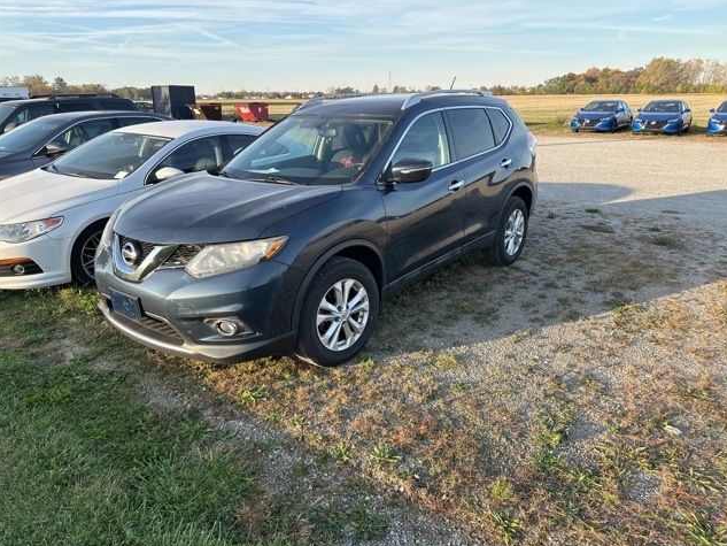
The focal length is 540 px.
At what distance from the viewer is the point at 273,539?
227 cm

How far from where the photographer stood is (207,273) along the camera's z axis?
3.13 m

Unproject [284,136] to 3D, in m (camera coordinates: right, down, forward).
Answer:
(-0.69, -1.19, 4.66)

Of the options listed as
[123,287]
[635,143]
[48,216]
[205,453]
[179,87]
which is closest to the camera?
[205,453]

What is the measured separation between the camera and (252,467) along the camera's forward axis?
271 centimetres

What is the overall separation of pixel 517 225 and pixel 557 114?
114 ft

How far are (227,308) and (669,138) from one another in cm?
2334

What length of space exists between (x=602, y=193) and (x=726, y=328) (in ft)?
20.9

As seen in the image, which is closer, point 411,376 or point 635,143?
point 411,376

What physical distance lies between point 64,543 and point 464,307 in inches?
133

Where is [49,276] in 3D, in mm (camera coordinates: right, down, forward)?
(-2744, 30, 4698)

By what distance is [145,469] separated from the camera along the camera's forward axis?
264 centimetres

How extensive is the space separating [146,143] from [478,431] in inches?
184

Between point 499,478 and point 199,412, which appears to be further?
point 199,412

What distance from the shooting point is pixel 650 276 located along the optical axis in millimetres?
5513

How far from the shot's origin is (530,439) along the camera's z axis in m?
2.93

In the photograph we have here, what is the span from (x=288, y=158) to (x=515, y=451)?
2.77 m

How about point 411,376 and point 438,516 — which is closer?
point 438,516

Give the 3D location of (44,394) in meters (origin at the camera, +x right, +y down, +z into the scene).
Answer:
(-1.95, 0.74, 3.28)

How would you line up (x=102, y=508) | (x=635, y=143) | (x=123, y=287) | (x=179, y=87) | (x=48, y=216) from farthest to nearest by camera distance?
1. (x=179, y=87)
2. (x=635, y=143)
3. (x=48, y=216)
4. (x=123, y=287)
5. (x=102, y=508)

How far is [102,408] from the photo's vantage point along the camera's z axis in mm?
3177

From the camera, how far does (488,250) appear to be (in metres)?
5.61

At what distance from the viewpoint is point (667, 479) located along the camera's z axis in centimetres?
264
